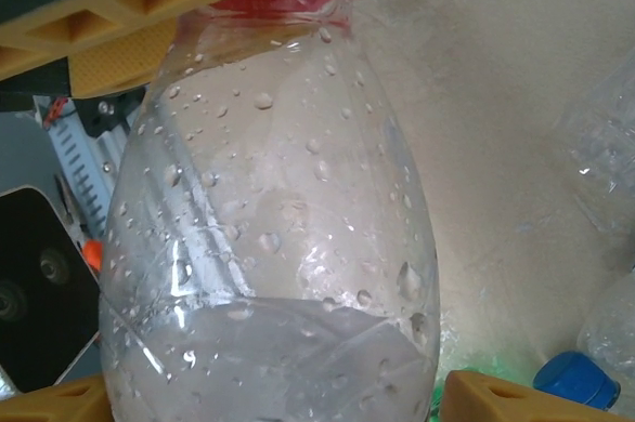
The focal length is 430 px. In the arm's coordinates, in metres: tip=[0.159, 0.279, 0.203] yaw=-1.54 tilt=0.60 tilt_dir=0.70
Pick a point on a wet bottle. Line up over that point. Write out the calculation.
Wet bottle: at (270, 326)
Spot straight below the gripper: (288, 390)
Offset right in the picture ~ 0.010 m, ignoring height (the point only appears left of the landing spot because of the viewpoint)
Offset up in the picture ~ 0.021 m
Picture right, in the arm's axes = (cos(yaw), sin(yaw)) = (cos(-1.54), sin(-1.54)) = (0.031, -1.000)
Picture up, in the arm's axes = (-sin(yaw), cos(yaw)) = (1.000, 0.031)
Move = offset right * picture right + offset up * picture up = 0.010 * (0.031, -1.000) + 0.021 * (1.000, 0.031) = (0.021, -0.009) m
Goal = tip + move = (0.159, 0.279) + (0.021, -0.009) = (0.180, 0.270) m
Length of the move = sqrt(0.021**2 + (-0.009)**2) = 0.023 m
Lined up before moving (within 0.02 m)? 0.023 >= 0.02, so no
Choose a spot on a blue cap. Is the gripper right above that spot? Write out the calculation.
Blue cap: at (571, 377)
Spot straight below the gripper: (288, 390)
Offset right in the picture ~ 0.081 m
Offset up in the picture ~ -0.035 m, ignoring height (the point only appears above the landing spot because of the viewpoint)
Picture right, in the arm's axes = (cos(yaw), sin(yaw)) = (cos(-1.54), sin(-1.54)) = (0.031, -1.000)
Picture up, in the arm's axes = (-sin(yaw), cos(yaw)) = (1.000, 0.031)
Move = offset right * picture right + offset up * picture up = 0.081 * (0.031, -1.000) + (-0.035) * (1.000, 0.031) = (-0.032, -0.082) m
Goal = tip + move = (0.159, 0.279) + (-0.032, -0.082) = (0.127, 0.197) m
Length of the move = sqrt((-0.032)**2 + (-0.082)**2) = 0.088 m
Lined up (within 0.02 m)? 0.088 >= 0.02, so no
